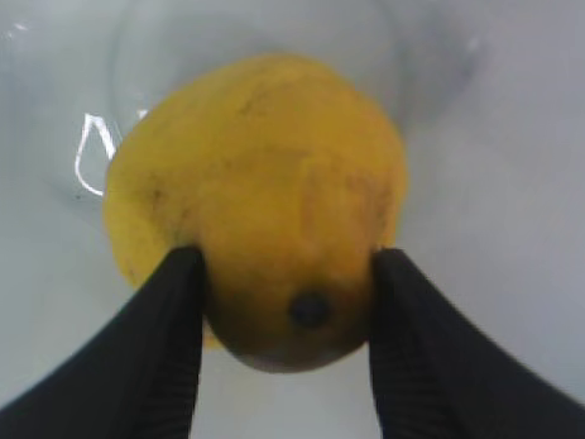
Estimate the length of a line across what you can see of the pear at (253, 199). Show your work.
Actual size ≈ 6.9 cm
Opposite edges: (210, 347), (296, 54)
Apparent size = √((296 - 210)² + (347 - 54)²) = 305 px
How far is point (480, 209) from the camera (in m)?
0.18
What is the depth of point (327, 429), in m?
0.19
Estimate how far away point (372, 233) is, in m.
0.12
